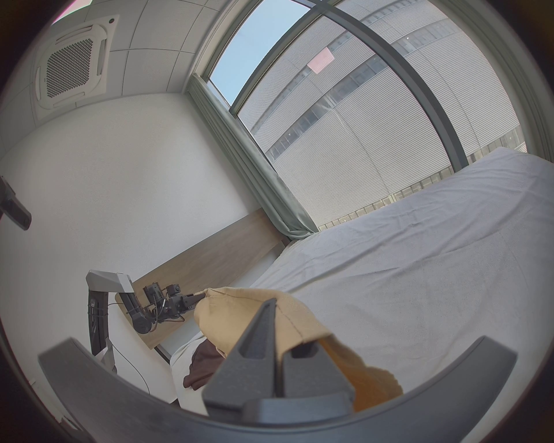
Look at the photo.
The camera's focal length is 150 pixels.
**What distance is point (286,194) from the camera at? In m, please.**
About 1.371 meters.

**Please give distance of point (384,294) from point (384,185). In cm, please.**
About 94.7 centimeters, straight-line.

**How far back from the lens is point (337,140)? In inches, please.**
The camera is 41.7 inches from point (337,140).

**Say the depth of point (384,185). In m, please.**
About 0.980 meters from the camera.

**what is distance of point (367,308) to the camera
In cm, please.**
I'd estimate 34.8 centimeters.

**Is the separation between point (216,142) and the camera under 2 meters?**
yep

